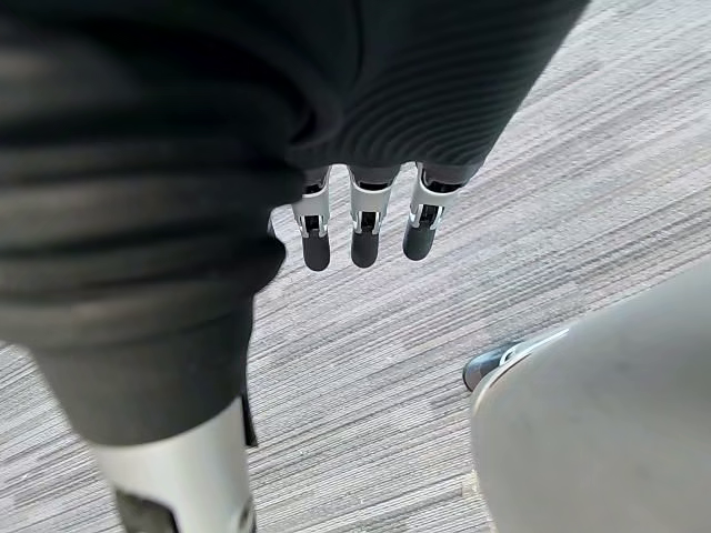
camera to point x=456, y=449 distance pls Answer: 51.8cm from the camera.
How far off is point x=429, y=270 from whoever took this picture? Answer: It's roughly 55.6cm from the lens.
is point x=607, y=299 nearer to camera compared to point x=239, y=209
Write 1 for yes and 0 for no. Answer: 0
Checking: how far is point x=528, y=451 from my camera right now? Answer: Close to 14.1cm.
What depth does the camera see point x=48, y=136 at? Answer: The depth is 3.9cm.
